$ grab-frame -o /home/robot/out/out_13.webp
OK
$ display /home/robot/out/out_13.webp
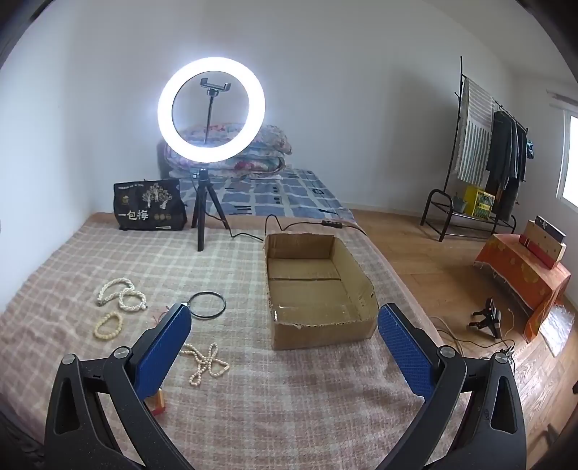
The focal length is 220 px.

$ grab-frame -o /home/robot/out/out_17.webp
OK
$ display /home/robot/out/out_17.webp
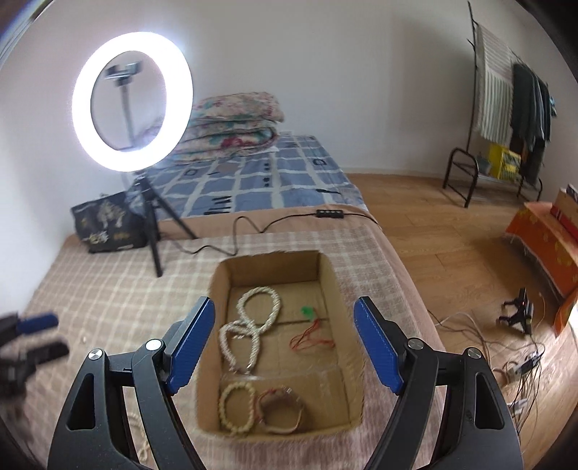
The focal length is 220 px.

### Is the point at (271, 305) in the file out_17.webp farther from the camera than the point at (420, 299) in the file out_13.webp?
no

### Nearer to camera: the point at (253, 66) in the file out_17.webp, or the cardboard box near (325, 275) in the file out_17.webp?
the cardboard box near (325, 275) in the file out_17.webp

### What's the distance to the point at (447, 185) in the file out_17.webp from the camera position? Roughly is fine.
about 1403 mm

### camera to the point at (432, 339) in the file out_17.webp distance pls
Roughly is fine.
about 267 mm

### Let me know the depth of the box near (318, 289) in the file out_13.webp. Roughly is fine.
about 429 mm

